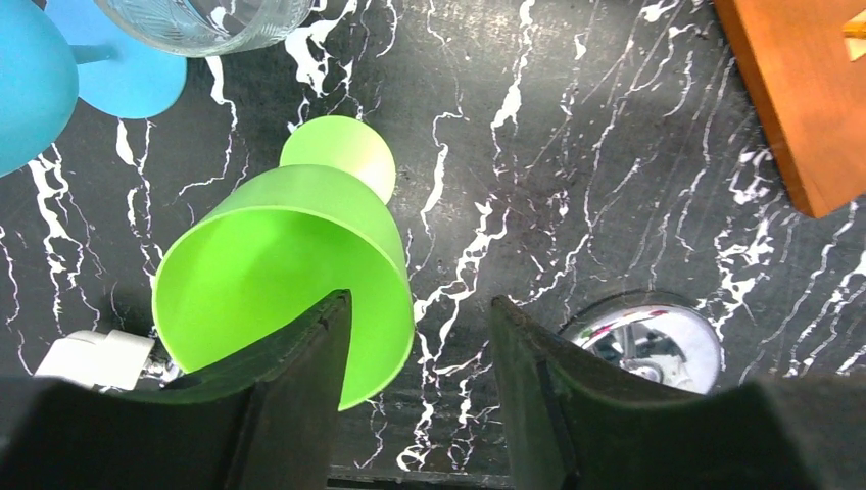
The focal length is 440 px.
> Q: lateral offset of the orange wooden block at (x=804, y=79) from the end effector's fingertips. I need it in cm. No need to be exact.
23 right
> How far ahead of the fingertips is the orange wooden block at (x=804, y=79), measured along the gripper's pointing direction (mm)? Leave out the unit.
167
